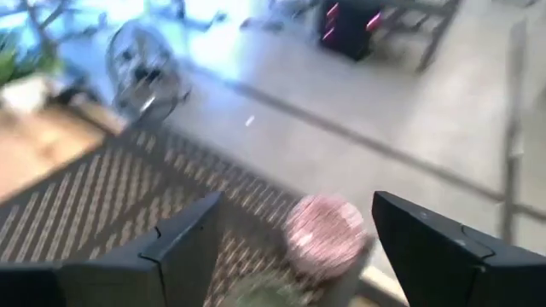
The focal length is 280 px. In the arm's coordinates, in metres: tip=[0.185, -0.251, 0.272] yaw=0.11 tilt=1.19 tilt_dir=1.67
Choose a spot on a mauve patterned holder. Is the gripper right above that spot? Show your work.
Mauve patterned holder: at (325, 233)
Going straight down, the gripper lands: below the picture
Error right in the picture ≈ 0.031 m
Error up in the picture ≈ 0.051 m
Picture right, in the arm's axes = (cos(yaw), sin(yaw)) = (cos(0.11), sin(0.11)) = (0.994, 0.110)
Picture up, in the arm's axes = (-sin(yaw), cos(yaw)) = (-0.110, 0.994)
Move = error right × picture right + error up × picture up = 0.031 × (0.994, 0.110) + 0.051 × (-0.110, 0.994) = (0.025, 0.054) m
Target = tip + move = (0.185, -0.251) + (0.025, 0.054) = (0.210, -0.197) m
Distance to move = √(0.025² + 0.054²) = 0.060 m
Lined up (within 0.02 m)? 0.060 ≥ 0.02, so no
